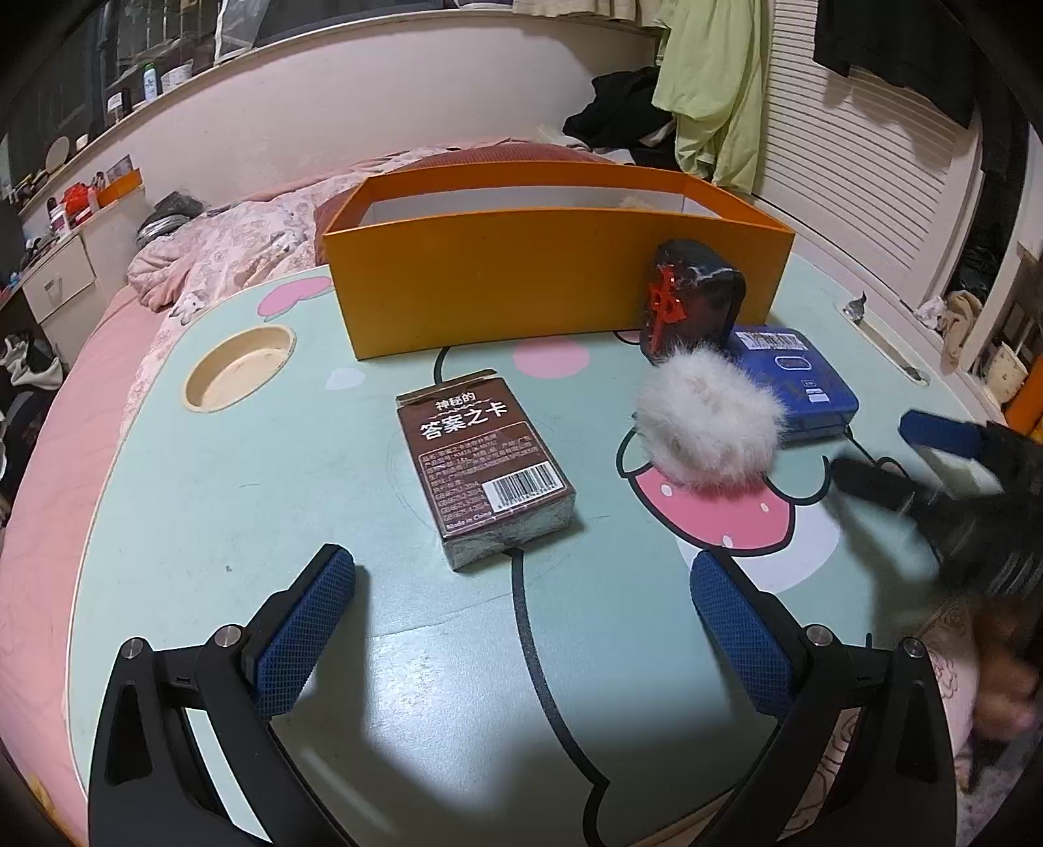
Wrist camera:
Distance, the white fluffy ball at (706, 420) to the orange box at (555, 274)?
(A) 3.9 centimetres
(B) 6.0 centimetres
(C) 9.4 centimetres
(C)

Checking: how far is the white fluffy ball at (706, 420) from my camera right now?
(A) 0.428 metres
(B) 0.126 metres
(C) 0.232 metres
(B)

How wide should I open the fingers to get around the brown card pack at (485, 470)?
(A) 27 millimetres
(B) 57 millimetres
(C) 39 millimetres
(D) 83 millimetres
(C)

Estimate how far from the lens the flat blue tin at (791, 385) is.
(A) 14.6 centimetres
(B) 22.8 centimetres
(A)

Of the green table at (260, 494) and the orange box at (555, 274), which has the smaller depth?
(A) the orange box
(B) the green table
(B)

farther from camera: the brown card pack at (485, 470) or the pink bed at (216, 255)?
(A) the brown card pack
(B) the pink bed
(B)

